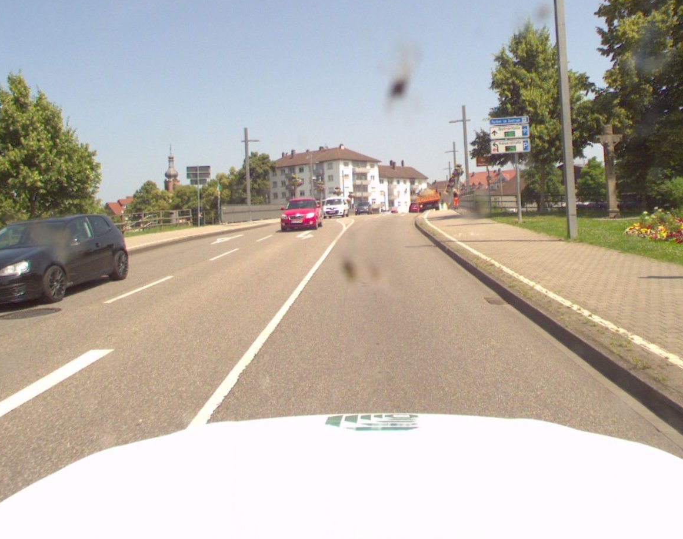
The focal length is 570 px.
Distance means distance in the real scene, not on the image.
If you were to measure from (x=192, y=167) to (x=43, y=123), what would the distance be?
463 inches

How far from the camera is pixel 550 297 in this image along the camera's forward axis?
7.68 metres

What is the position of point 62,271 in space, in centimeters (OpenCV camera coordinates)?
(-490, -1, 1035)

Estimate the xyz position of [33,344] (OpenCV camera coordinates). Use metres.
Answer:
(-3.56, 0.82, 6.94)

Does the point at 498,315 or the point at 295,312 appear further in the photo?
the point at 295,312

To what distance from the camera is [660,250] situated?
11245mm

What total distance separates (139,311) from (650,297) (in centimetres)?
700

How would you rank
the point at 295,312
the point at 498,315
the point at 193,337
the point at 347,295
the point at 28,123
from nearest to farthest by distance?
the point at 193,337
the point at 498,315
the point at 295,312
the point at 347,295
the point at 28,123

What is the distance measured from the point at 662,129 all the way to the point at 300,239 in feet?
55.5

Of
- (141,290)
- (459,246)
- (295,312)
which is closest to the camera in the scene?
(295,312)

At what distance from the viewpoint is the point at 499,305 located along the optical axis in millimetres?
8160

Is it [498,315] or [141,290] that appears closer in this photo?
[498,315]

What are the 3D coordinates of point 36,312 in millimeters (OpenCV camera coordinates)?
(-4752, 619, 9299)

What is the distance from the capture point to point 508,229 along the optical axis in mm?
18848

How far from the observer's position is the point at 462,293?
9.27 m

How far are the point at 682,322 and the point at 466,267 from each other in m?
6.22

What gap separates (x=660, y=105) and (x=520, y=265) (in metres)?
20.2

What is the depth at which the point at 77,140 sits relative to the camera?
2440 centimetres

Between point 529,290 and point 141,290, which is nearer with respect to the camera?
point 529,290

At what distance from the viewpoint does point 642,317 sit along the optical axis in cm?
624

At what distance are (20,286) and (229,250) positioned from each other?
8.85m

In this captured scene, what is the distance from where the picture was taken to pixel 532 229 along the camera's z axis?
1811 cm

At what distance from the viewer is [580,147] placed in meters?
25.2
